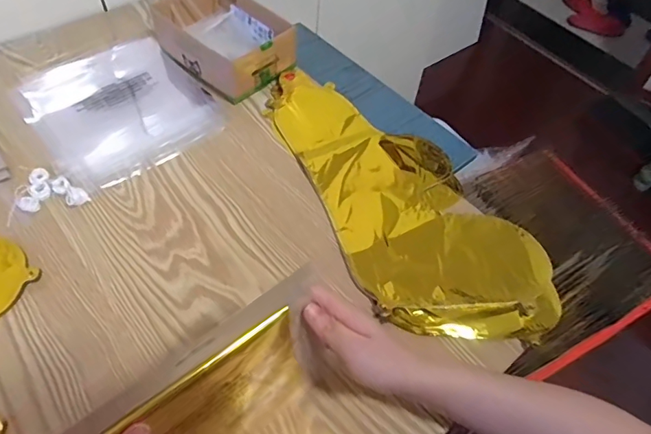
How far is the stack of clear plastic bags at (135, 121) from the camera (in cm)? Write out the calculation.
Opposite edges: (57, 170), (213, 99)
Real span ~ 23.7 cm
Span in the image = sqrt((213 - 57)**2 + (170 - 99)**2) = 171 px
Focal length ~ 470 px
Depth = focal length * real span / span in the image = 470 * 23.7 / 171 = 65.1 cm
